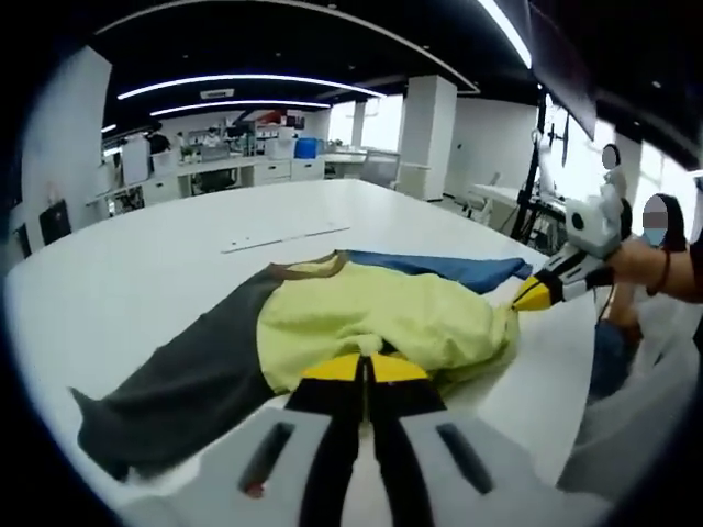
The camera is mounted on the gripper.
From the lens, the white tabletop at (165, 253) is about 36.0 cm away.
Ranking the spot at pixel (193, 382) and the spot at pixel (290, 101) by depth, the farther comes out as the spot at pixel (290, 101).
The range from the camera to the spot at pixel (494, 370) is 21.2 cm.
